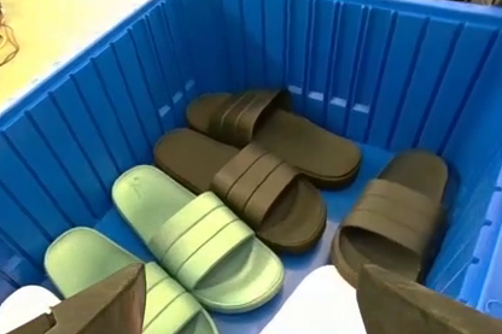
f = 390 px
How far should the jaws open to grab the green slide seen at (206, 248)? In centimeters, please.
~9.7 cm
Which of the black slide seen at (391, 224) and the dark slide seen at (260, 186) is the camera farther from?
the dark slide
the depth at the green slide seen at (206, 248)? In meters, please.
~0.413 m
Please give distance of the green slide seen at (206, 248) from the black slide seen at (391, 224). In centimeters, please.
~19.1 cm
